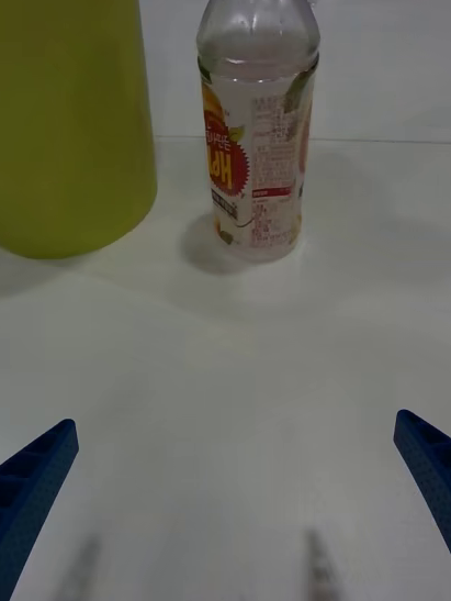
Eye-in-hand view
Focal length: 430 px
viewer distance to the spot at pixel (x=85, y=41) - 0.24 m.
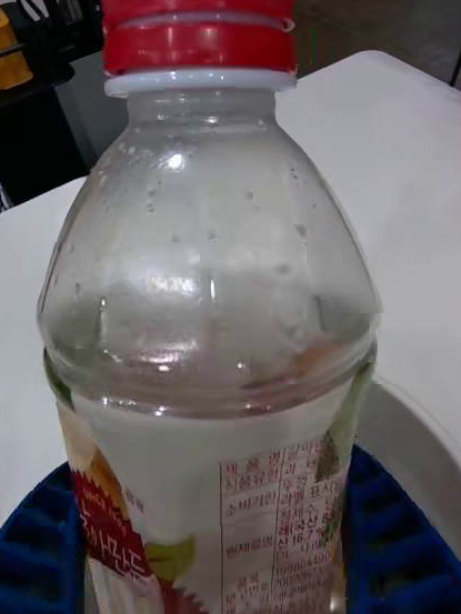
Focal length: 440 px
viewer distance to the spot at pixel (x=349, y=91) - 0.78 m.
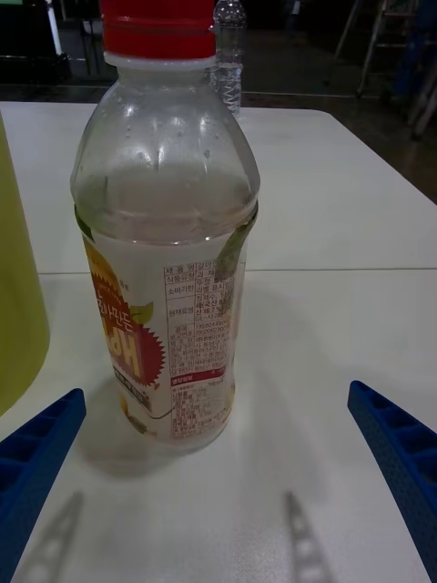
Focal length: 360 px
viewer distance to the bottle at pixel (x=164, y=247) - 0.11 m.
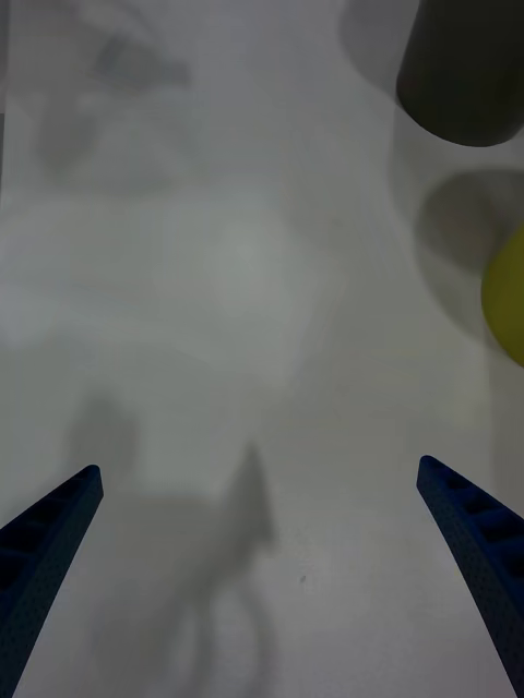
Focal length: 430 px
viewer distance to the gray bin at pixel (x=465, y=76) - 0.40 m.
